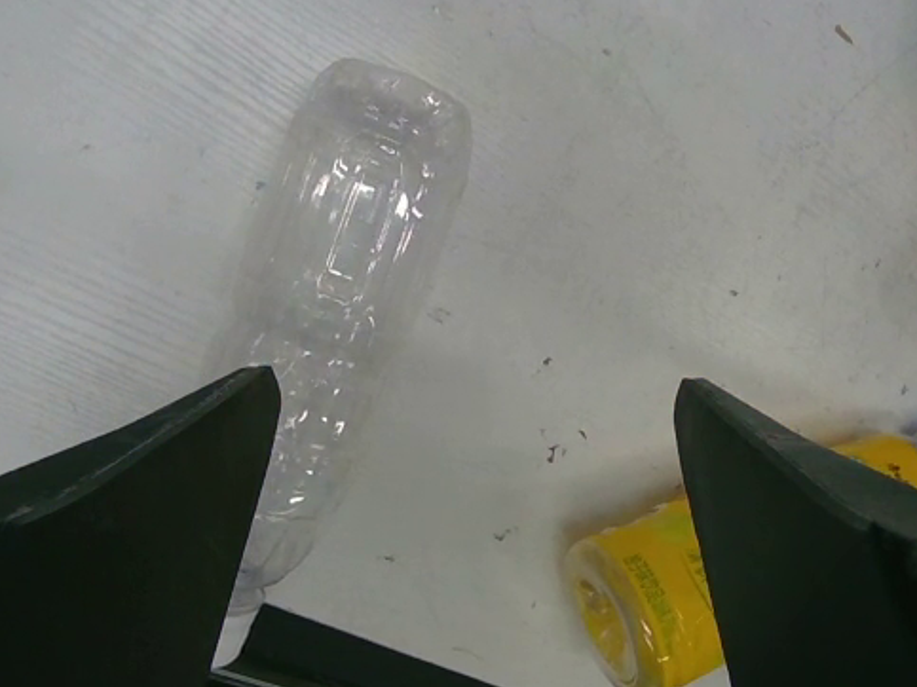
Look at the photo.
(1) If the yellow-labelled bottle at (638, 581) were moved across to the opposite side of the gripper, which way would it go in the image, right or left?
a) left b) right
Solution: a)
(2) Should a planner that only sees the right half of the picture be able to grasp the yellow-labelled bottle at (638, 581)?
a) no b) yes
Solution: b)
